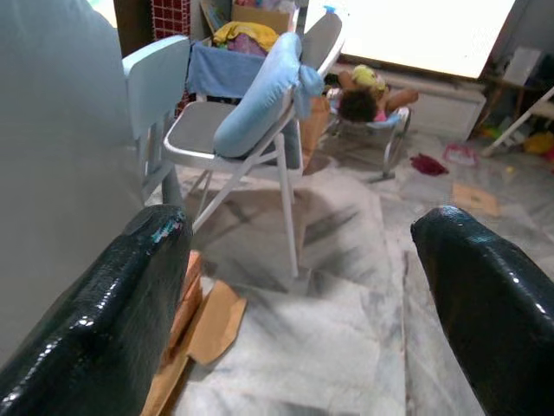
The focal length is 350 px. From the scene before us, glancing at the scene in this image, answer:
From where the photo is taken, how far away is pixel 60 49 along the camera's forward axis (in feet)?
1.444

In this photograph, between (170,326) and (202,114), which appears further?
(202,114)

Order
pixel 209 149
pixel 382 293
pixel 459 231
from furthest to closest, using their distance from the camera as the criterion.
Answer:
pixel 382 293
pixel 209 149
pixel 459 231

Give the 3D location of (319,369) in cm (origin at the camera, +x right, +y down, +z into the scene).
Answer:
(11.3, 43.1, 91.2)

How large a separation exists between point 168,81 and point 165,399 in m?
0.778

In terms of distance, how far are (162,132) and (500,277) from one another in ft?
3.301

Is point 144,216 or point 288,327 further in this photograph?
point 288,327

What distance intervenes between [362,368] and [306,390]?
0.167 m

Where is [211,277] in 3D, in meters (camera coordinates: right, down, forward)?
(-0.205, 0.230, 1.103)

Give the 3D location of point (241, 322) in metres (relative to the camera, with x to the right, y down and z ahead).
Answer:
(-0.098, 0.334, 0.989)

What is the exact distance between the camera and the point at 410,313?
3.590ft

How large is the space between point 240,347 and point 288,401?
182mm

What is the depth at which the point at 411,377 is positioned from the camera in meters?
0.929

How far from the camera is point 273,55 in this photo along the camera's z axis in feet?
3.015

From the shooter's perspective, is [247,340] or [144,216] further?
[247,340]

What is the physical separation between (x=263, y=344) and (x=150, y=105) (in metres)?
0.688

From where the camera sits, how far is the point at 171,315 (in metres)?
0.094

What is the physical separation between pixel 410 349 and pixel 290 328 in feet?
1.145

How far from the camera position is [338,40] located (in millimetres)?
783

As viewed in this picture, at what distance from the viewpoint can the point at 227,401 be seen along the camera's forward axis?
0.824 metres

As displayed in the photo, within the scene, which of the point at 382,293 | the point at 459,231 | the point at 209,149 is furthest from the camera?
the point at 382,293

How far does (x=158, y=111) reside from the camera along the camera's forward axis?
36.40 inches

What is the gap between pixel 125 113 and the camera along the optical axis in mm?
637
